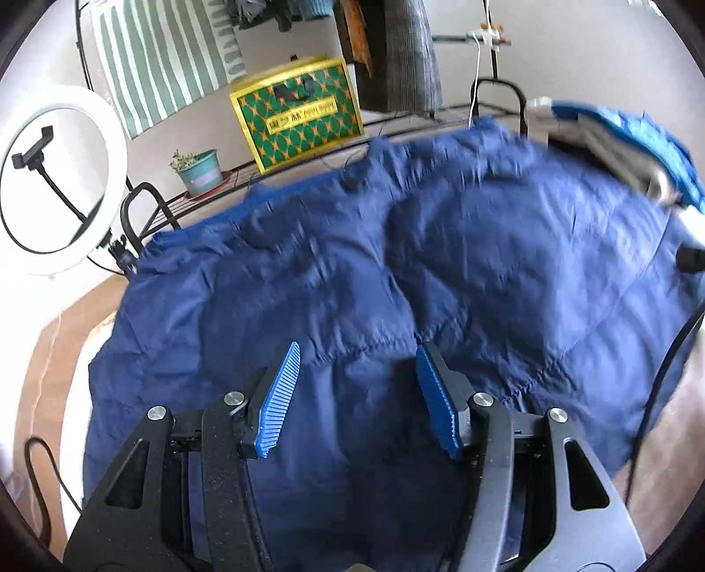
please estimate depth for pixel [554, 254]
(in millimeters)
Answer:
about 133 mm
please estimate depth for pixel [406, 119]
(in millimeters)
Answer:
about 880 mm
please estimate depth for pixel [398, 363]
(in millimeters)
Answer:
about 129 mm
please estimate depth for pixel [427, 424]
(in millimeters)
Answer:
about 103 mm
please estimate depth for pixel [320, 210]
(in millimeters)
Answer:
about 241 mm
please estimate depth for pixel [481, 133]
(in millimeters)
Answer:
about 260 mm
